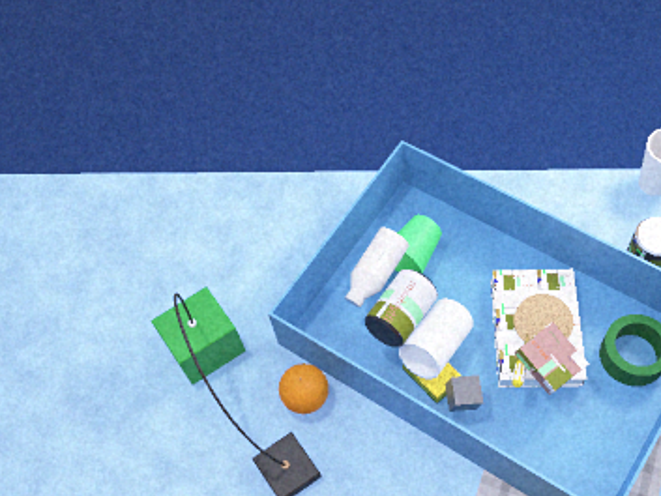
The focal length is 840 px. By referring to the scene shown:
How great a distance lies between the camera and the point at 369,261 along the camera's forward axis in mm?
1369

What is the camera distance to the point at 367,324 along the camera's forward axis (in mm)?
1331

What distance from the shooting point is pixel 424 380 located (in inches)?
53.49

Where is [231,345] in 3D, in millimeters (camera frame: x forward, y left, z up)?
(1401, 165, -162)

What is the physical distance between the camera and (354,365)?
129.0 centimetres

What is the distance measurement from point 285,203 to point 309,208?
0.048 m

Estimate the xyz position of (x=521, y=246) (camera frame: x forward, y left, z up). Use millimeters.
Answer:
(1504, -341, 3)

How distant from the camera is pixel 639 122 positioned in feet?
7.738

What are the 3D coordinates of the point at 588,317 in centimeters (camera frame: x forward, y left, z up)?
(142.3, -44.0, -11.8)

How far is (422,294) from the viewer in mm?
1323

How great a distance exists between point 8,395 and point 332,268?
23.53 inches

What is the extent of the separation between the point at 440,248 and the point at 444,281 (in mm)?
69

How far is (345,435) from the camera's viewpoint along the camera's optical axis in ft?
4.459

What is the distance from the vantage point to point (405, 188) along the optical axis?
1.587 m

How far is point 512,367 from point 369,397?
9.32 inches

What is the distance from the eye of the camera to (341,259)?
4.944 feet
